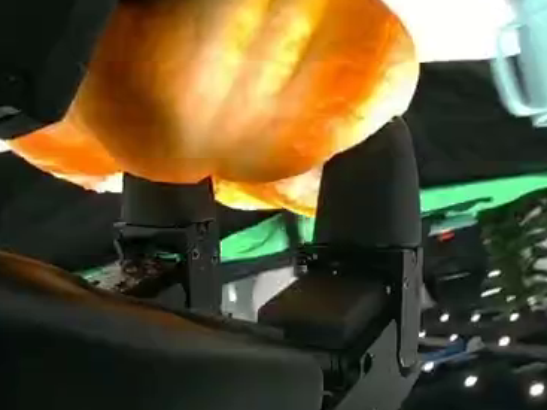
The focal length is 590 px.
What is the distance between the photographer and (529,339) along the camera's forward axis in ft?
15.120

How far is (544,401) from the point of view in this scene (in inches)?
173.02

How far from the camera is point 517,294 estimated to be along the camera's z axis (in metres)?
4.082

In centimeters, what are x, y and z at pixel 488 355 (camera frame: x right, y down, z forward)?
(181.2, 127.6, 477.1)

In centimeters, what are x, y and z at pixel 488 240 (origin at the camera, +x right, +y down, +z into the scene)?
(156.2, 26.1, 412.7)

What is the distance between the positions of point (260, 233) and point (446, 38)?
0.411m

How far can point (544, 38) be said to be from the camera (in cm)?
38.6

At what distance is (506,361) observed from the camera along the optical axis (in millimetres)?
4649

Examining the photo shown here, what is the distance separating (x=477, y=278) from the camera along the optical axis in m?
4.053

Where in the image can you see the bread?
[233,73]

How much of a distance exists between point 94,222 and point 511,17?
0.533m

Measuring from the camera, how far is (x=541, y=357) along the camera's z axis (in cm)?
450.5

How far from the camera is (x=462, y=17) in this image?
1.424ft
